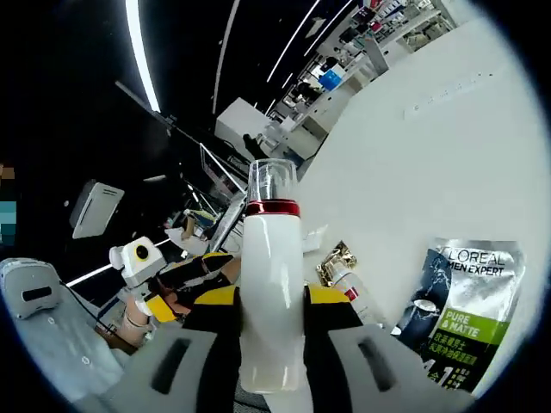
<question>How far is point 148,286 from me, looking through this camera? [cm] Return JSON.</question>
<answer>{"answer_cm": 19.6}</answer>
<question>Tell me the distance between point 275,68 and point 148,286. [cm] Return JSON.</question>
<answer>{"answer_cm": 581.0}</answer>
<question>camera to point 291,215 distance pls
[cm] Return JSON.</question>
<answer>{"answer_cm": 10.7}</answer>
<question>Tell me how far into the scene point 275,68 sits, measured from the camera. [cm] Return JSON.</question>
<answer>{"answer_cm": 421.7}</answer>
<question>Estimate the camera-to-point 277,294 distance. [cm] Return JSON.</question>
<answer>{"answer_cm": 9.0}</answer>
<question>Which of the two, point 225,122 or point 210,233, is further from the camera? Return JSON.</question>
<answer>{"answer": "point 225,122"}</answer>
